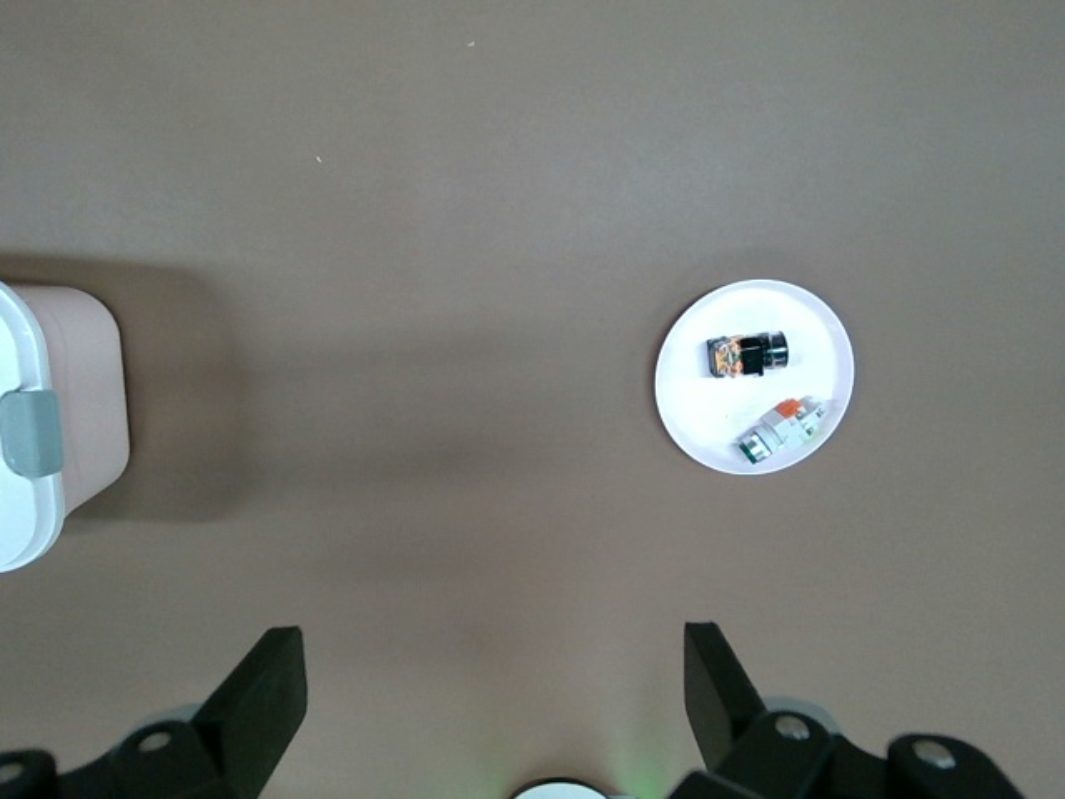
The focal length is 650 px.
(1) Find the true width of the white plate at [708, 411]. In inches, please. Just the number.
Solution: 7.2
